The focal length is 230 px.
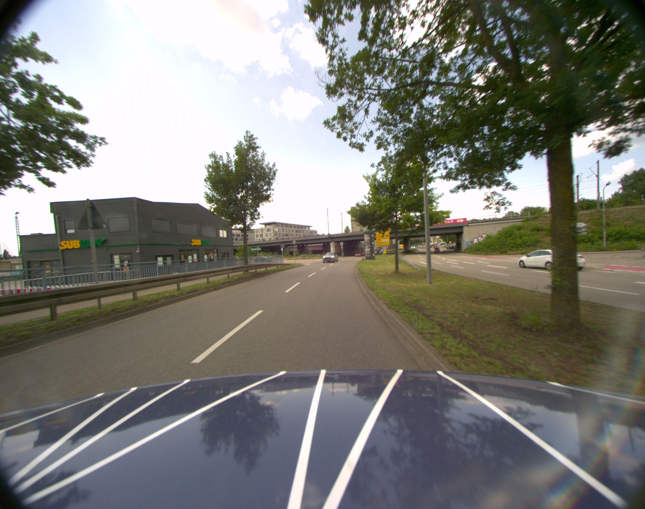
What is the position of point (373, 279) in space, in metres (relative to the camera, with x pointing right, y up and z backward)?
(2.79, -1.27, -12.72)

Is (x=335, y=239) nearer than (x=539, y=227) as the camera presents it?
No

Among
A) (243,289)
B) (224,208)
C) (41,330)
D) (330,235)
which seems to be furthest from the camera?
(330,235)

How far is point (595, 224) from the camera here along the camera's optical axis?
35.7 metres

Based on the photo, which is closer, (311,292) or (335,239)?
(311,292)

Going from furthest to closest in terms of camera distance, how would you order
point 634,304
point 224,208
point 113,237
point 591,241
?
point 113,237 → point 224,208 → point 634,304 → point 591,241

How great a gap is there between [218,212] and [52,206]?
18.3 metres

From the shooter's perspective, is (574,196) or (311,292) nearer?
(574,196)

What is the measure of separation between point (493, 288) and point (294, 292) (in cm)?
821

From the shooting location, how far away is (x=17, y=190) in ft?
16.2

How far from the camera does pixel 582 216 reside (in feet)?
10.9

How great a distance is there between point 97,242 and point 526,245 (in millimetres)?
55024

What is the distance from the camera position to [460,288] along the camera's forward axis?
9.33 metres

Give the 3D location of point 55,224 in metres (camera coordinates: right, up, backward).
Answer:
(-22.78, 2.75, -19.25)

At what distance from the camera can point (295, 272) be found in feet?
63.2

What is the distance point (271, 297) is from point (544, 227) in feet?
166

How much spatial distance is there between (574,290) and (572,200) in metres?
1.37

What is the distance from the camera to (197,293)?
9.08 metres

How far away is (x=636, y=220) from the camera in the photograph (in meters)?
33.8

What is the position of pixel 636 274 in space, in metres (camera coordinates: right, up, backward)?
(19.96, -1.08, -14.46)

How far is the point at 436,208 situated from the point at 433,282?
5.27 metres

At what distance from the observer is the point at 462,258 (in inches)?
1453

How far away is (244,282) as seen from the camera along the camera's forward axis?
1302 cm
